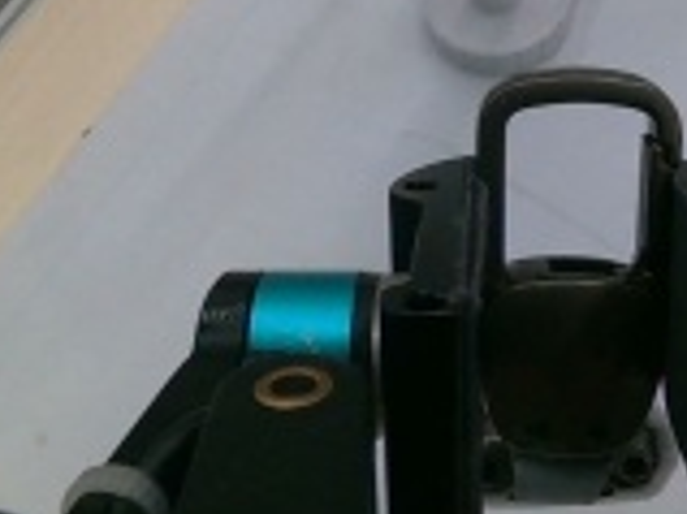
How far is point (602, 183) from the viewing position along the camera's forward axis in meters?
0.340

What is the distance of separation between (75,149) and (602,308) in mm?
333

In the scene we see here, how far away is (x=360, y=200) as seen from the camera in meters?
0.360

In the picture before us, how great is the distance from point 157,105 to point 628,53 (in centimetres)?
18.9

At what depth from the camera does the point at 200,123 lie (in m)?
0.382

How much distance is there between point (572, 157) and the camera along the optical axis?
1.131 feet

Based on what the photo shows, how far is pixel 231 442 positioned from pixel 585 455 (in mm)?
46

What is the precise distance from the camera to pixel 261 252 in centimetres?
36.5

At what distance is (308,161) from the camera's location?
36.8cm

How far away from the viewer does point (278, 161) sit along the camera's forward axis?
0.371 m

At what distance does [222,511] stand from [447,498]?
0.089ft

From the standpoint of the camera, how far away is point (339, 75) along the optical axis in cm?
37.3

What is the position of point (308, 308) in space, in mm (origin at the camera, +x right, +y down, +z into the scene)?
(-3, 4, 83)

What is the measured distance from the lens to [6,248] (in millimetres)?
389

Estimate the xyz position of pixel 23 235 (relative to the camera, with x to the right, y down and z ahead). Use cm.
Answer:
(-12.3, -0.9, 38.9)

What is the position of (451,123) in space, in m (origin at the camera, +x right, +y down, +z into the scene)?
(0.042, -0.052, 0.358)

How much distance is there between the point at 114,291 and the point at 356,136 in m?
0.109
